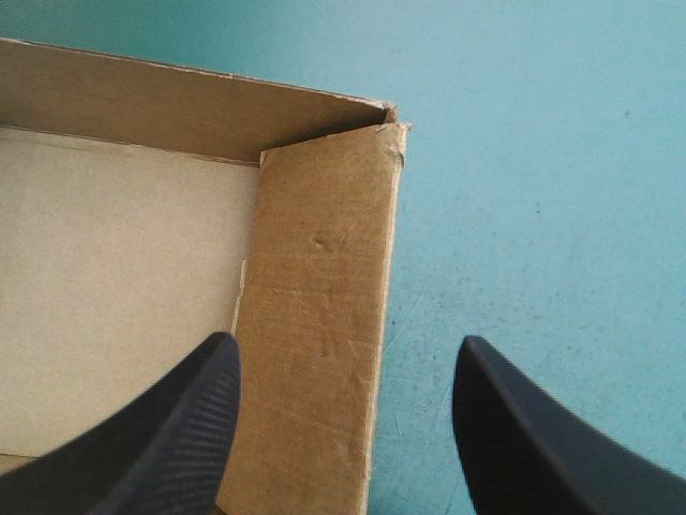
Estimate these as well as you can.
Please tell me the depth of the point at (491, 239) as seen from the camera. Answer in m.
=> That's 0.324 m.
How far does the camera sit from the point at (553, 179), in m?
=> Approximately 0.332 m.
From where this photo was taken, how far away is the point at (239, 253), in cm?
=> About 30.9 cm.
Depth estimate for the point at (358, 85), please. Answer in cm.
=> It's 33.1 cm away.
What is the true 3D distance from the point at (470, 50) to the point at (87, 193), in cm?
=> Just about 24.9 cm.
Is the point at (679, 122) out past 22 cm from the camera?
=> yep
